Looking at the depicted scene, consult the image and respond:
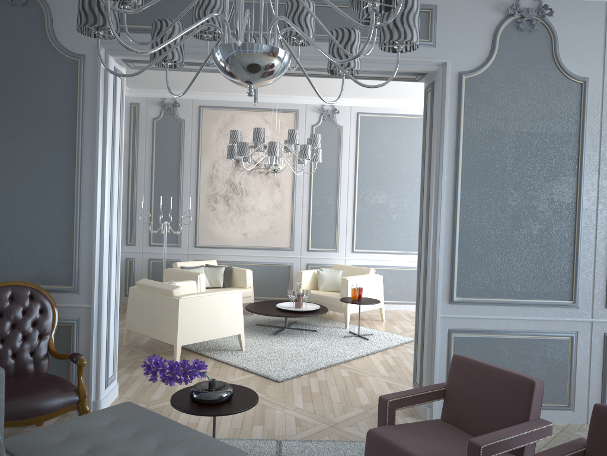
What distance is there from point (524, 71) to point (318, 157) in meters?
2.53

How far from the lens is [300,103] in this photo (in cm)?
685

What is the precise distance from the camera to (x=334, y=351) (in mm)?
4787

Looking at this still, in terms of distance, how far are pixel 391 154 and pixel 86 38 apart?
14.7 ft

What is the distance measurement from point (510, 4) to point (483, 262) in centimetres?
161

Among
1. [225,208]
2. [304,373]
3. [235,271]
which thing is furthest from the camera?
[225,208]

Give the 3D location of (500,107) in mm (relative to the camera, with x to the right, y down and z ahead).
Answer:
(1225, -695, 3276)

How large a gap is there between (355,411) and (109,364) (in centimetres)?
162

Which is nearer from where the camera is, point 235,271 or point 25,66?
point 25,66

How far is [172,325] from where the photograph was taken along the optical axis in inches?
168

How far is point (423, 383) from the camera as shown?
132 inches

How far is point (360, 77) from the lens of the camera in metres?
3.48

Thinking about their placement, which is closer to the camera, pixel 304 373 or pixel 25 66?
pixel 25 66

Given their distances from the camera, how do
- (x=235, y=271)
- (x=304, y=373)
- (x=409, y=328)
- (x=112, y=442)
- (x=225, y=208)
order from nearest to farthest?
(x=112, y=442) < (x=304, y=373) < (x=409, y=328) < (x=235, y=271) < (x=225, y=208)

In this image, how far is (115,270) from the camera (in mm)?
3436

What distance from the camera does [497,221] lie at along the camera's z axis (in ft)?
10.8

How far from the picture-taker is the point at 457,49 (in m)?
3.26

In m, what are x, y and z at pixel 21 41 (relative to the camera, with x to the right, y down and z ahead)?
(-1.69, -1.06, 3.16)

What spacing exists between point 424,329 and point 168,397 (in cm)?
177

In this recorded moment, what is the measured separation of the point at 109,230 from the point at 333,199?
13.0ft

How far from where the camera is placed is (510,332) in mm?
3313

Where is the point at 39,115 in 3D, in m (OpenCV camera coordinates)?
(-1.59, -0.62, 3.17)
